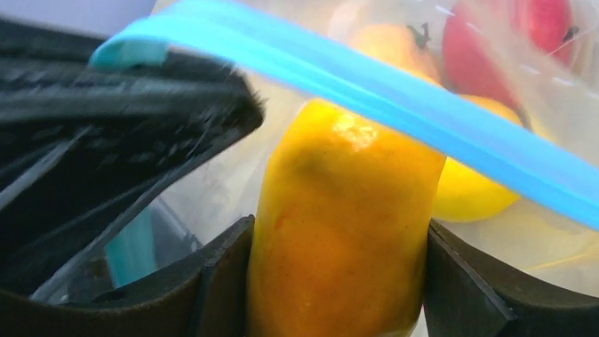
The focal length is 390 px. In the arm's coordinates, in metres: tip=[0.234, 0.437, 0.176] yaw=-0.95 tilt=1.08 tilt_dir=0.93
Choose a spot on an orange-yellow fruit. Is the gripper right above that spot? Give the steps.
Orange-yellow fruit: at (339, 200)
Spot straight below the gripper: (336, 229)
Gap right in the image ≈ 0.022 m
Gap up in the image ≈ 0.007 m
Image right, in the arm's axes = (cos(yaw), sin(yaw)) = (cos(-0.95), sin(-0.95)) = (0.582, -0.813)
Image up, in the arm's axes = (-sin(yaw), cos(yaw)) = (0.813, 0.582)
Move = gap right × image right + gap up × image up = 0.022 × (0.582, -0.813) + 0.007 × (0.813, 0.582) = (0.018, -0.014) m
New position = tip + move = (0.234, 0.437) + (0.018, -0.014) = (0.252, 0.423) m
Length of the move = √(0.018² + (-0.014)²) = 0.023 m
Lined up (within 0.02 m)? 0.023 ≥ 0.02, so no
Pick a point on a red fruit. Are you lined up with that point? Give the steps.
Red fruit: at (508, 32)
Spot straight below the gripper: (336, 229)
Gap right in the image ≈ 0.055 m
Gap up in the image ≈ 0.137 m
Image right, in the arm's axes = (cos(yaw), sin(yaw)) = (cos(-0.95), sin(-0.95)) = (0.582, -0.813)
Image up, in the arm's axes = (-sin(yaw), cos(yaw)) = (0.813, 0.582)
Move = gap right × image right + gap up × image up = 0.055 × (0.582, -0.813) + 0.137 × (0.813, 0.582) = (0.143, 0.035) m
New position = tip + move = (0.234, 0.437) + (0.143, 0.035) = (0.377, 0.472) m
Length of the move = √(0.143² + 0.035²) = 0.147 m
Lined up (within 0.02 m)? 0.147 ≥ 0.02, so no
